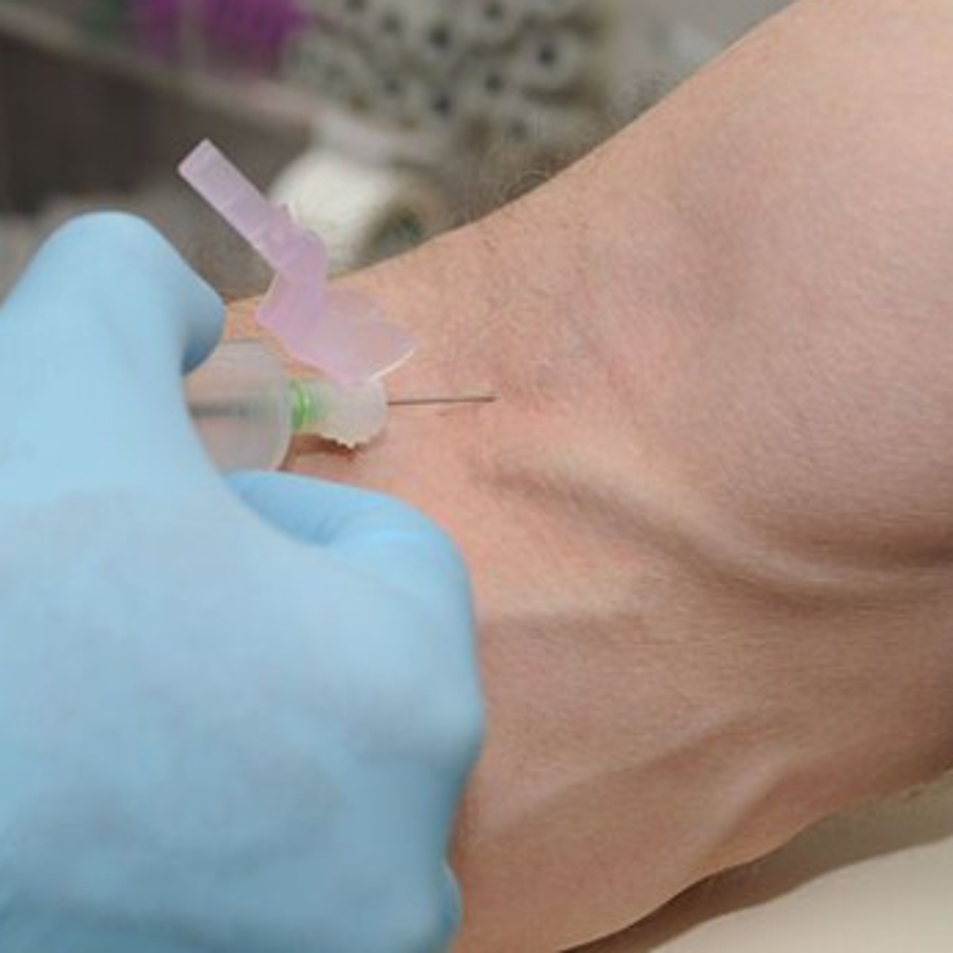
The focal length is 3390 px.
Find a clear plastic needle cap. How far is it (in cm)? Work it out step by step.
Pixel: (301, 282)
Endpoints: (194, 150), (378, 375)
Apparent span = √((378 - 194)² + (375 - 150)²) = 291 px
Physical span ≈ 4.5 cm
Distance = focal length × physical span / apparent span = 3390 × 4.5 / 291 = 52.4 cm
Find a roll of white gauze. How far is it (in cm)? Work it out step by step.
Pixel: (362, 205)
Endpoints: (274, 183), (447, 227)
Apparent span = √((447 - 274)² + (227 - 183)²) = 179 px
Physical span ≈ 4.4 cm
Distance = focal length × physical span / apparent span = 3390 × 4.4 / 179 = 83.3 cm
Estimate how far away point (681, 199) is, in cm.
52.6
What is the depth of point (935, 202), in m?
0.497
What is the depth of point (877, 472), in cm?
50.1
